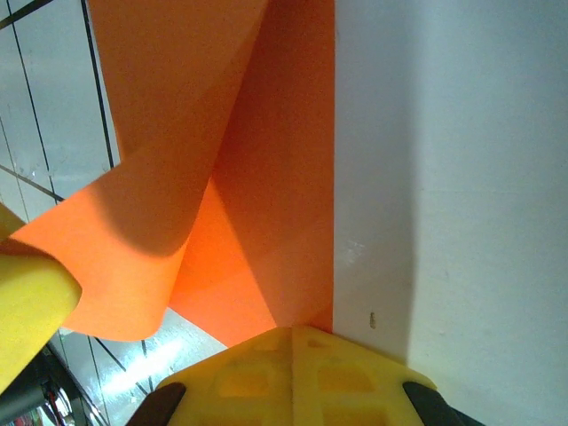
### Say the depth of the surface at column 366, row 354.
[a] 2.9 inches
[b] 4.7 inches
a

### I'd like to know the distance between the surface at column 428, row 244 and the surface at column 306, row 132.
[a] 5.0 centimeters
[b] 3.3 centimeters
b

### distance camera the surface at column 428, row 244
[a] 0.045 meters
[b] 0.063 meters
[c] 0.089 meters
b

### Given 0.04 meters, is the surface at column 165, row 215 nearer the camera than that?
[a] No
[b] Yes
a

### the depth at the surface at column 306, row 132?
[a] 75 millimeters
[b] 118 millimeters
a

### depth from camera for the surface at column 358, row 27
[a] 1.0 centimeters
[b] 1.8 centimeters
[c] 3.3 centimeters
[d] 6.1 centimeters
d

